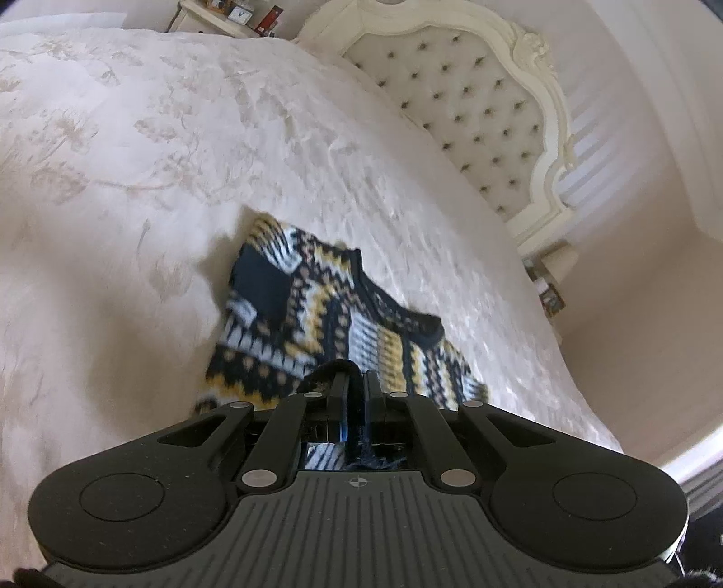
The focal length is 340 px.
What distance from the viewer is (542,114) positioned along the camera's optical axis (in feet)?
4.277

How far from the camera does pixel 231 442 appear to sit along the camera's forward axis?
0.235 feet

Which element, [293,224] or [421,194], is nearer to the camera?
[293,224]

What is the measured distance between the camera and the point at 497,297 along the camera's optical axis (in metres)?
0.951

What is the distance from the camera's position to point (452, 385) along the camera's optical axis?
468mm

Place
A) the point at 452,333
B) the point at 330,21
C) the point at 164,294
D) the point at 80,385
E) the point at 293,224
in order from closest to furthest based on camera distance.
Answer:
the point at 80,385
the point at 164,294
the point at 293,224
the point at 452,333
the point at 330,21

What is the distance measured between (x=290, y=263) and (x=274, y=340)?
0.347ft

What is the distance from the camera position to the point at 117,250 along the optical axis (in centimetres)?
21.9

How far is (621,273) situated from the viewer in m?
1.753

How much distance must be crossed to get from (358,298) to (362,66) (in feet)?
4.645

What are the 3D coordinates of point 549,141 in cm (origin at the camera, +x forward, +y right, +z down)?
(138.1, 99.9, -82.5)

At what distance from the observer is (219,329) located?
26.5 centimetres

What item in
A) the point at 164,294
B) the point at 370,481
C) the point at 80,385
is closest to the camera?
the point at 370,481

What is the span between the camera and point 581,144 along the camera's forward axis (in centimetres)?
136.2

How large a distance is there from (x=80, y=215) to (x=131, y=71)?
32.5 cm

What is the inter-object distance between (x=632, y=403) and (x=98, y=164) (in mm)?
2372

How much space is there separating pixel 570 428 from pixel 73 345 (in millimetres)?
860

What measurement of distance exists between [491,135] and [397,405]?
67.73 inches

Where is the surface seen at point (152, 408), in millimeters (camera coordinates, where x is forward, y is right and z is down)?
(186, -136, 71)

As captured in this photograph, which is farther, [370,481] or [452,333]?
[452,333]

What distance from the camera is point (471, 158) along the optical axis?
152.2 cm

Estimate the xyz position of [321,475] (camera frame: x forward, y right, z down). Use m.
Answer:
(0.061, -0.007, 0.035)

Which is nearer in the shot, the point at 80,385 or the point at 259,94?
the point at 80,385
